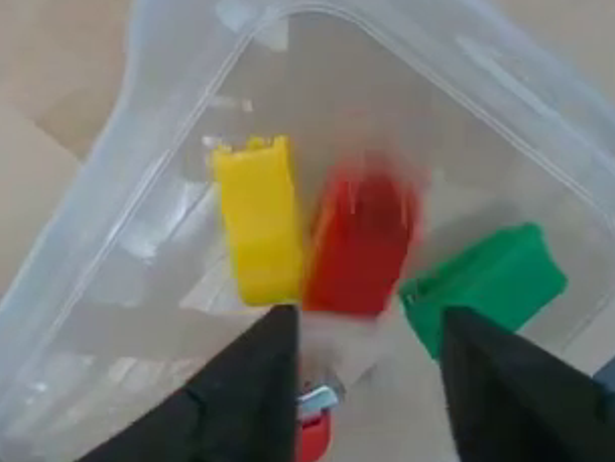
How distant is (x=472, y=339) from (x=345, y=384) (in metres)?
0.11

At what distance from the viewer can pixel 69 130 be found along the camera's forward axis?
0.17 meters

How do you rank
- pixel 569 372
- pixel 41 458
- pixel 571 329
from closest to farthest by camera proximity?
pixel 569 372 < pixel 571 329 < pixel 41 458

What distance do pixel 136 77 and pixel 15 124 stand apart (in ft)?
0.12

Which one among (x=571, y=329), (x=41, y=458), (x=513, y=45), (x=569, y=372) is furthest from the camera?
(x=41, y=458)

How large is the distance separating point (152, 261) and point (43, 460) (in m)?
0.08

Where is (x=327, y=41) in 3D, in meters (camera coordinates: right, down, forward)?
(0.005, -0.046, 0.159)

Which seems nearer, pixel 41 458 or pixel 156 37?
pixel 156 37

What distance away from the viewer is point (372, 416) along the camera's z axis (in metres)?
0.20

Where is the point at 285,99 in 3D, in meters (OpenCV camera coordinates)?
(-0.006, -0.033, 0.164)

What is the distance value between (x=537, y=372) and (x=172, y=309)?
0.420 ft

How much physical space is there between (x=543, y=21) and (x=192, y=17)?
3.33 inches

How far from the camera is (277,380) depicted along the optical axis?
0.08 m

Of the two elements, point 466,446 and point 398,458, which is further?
point 398,458

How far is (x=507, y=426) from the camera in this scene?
73 mm

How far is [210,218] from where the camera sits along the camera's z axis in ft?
0.58

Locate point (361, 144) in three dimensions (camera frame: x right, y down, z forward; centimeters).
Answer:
(1.4, -2.2, 16.8)

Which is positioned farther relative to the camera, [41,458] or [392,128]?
[41,458]

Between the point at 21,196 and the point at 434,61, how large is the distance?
11.5 cm

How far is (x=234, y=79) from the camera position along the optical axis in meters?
0.16

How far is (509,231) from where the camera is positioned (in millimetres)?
170

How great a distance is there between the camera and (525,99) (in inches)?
6.42

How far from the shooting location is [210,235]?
178 millimetres
